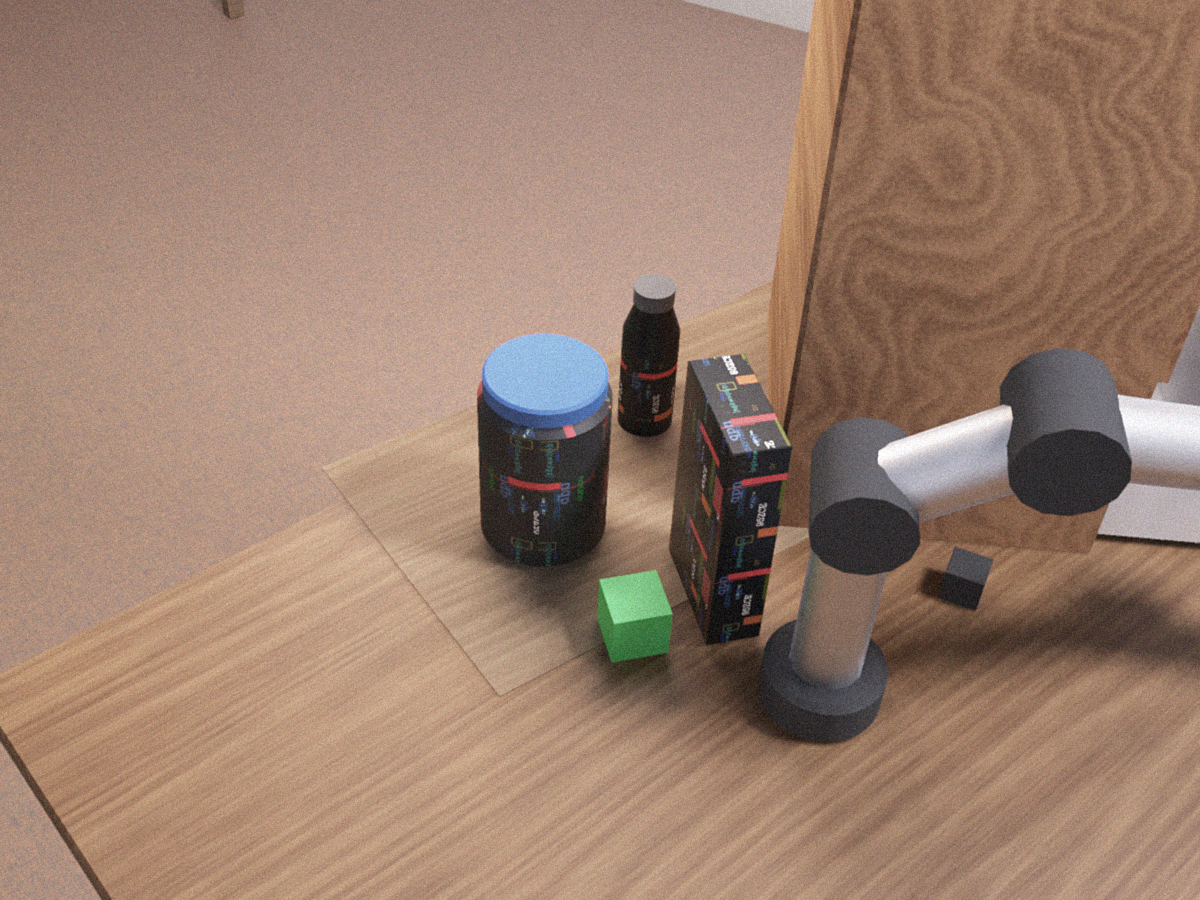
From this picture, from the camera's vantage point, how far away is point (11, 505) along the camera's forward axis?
2.13 metres

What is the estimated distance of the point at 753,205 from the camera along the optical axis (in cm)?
284.0

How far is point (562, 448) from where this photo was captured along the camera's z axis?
34.41 inches

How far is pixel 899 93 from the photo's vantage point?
76.0 cm

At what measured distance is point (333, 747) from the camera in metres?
0.84

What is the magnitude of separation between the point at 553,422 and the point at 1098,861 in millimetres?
410

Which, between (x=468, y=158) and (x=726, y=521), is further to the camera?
(x=468, y=158)

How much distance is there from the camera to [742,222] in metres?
2.79

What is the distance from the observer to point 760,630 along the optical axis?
0.92 metres

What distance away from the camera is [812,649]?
0.82 m

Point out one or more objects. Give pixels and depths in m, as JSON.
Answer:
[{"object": "bottle", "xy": [649, 358], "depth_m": 1.004}, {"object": "block", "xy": [634, 616], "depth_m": 0.873}]

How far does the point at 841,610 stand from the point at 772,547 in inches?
3.02

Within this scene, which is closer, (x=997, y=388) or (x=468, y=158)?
(x=997, y=388)

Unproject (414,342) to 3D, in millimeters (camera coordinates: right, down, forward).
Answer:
(-329, -191, 2467)

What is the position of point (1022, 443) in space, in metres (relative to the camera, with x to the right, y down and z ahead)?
(0.208, -0.003, 0.686)

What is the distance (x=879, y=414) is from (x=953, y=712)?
0.20 m

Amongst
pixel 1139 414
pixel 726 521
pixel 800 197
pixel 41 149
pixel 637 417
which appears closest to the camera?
pixel 1139 414

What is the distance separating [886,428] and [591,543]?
26.2 centimetres
